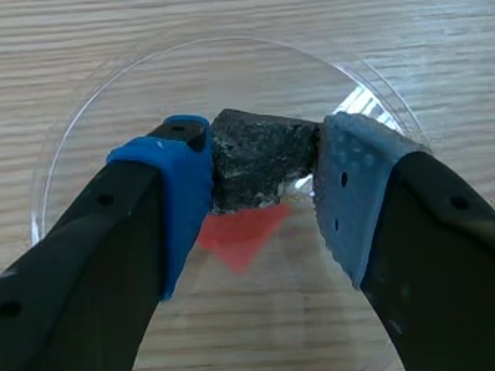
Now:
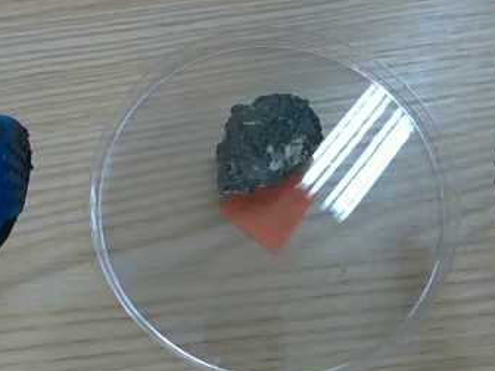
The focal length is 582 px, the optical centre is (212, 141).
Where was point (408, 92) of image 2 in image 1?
[397, 98]
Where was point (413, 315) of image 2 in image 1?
[383, 351]
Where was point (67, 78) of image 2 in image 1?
[18, 61]
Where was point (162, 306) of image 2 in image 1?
hidden
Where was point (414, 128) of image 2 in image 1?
hidden
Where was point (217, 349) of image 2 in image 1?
out of view
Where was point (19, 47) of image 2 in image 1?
out of view
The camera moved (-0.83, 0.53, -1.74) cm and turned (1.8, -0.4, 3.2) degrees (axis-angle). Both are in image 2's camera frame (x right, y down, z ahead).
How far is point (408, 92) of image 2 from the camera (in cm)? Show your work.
Match in image 1: (397, 98)
Lens distortion: small
Corrected for the turn = (397, 98) rotated by (-1.8, 0.4, -3.2) degrees = (399, 106)
Parallax in y = 106 − 92 = 14 px
Pixels from centre = 106 − 141 = -35 px
Depth = (focal length × move down − pixels from centre × move ahead) / parallax = (582 × 0.53 − (-35) × (-1.74)) / 14 = (308.46 − 60.9) / 14 = 247.56 / 14 = 17.7 cm
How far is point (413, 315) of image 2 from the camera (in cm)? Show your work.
Match in image 1: (383, 351)
Lens distortion: small
Corrected for the turn = (383, 351) rotated by (-1.8, 0.4, -3.2) degrees = (402, 362)
Parallax in y = 362 − 315 = 47 px
Pixels from centre = 362 − 141 = 221 px
Depth = (focal length × move down − pixels from centre × move ahead) / parallax = (582 × 0.53 − 221 × (-1.74)) / 47 = (308.46 − (-384.54)) / 47 = 693 / 47 = 14.7 cm
